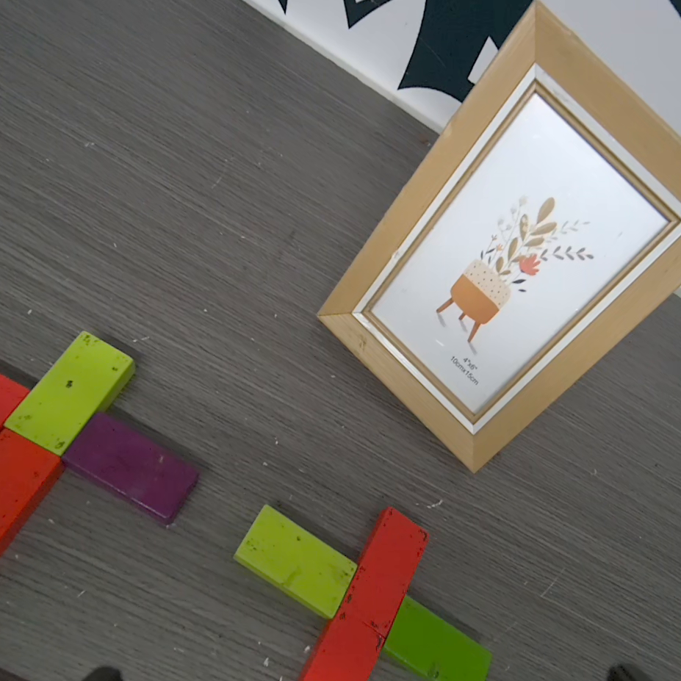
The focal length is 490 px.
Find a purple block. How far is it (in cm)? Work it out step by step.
Pixel: (113, 454)
Opposite edges: (78, 435), (186, 497)
Span in the image = sqrt((186 - 78)^2 + (497 - 435)^2) = 125 px
Physical span: about 6.0 cm
Depth = focal length * physical span / span in the image = 490 * 6.0 / 125 = 23.5 cm
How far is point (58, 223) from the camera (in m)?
0.303
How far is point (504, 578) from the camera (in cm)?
31.0
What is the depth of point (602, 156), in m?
0.245
